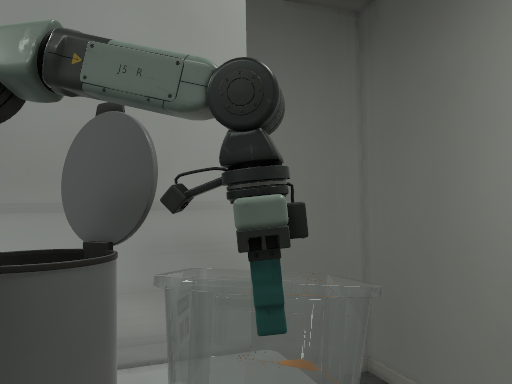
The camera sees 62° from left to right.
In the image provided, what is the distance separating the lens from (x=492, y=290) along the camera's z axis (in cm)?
205.5

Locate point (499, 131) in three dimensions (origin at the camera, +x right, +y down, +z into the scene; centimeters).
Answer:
(115.9, -28.8, 201.6)

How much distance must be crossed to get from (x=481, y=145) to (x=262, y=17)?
5.333 ft

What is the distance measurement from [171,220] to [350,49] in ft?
7.892

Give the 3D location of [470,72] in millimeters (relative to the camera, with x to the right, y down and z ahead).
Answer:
(1101, -613, 2174)

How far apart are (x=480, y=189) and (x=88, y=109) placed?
186.9 centimetres

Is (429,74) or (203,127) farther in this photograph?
(429,74)

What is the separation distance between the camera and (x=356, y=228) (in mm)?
3044

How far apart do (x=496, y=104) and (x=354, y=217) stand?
125.9cm

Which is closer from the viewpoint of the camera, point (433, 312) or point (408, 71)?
point (433, 312)

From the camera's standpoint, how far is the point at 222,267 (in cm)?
121.8

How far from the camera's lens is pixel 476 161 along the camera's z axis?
2141 mm

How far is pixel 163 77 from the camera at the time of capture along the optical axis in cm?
42.2

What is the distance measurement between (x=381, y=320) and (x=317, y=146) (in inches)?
49.93

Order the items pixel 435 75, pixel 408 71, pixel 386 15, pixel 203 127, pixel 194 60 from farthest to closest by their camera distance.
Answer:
pixel 386 15 > pixel 408 71 > pixel 435 75 > pixel 203 127 > pixel 194 60

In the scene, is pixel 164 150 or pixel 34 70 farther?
pixel 164 150

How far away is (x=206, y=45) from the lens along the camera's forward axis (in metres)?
1.230

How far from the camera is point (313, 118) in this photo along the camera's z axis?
9.730 ft

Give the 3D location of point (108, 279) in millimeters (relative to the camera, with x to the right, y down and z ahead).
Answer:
(-222, 132, 638)

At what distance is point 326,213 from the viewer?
9.735ft

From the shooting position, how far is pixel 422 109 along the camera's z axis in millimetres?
2503

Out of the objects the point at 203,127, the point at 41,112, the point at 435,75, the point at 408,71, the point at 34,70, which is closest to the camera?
the point at 34,70

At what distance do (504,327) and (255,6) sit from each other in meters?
2.384
